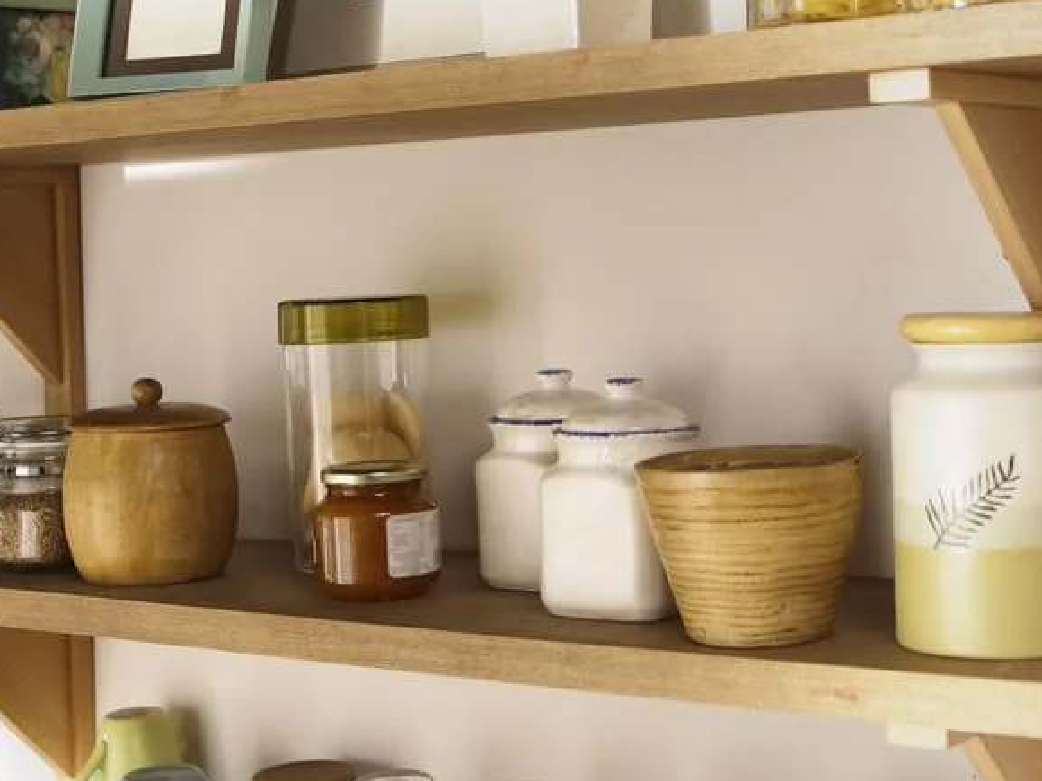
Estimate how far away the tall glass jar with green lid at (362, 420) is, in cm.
153.6
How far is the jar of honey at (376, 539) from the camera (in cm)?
140.9
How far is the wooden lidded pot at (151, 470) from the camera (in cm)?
152.6
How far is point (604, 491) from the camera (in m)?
1.318
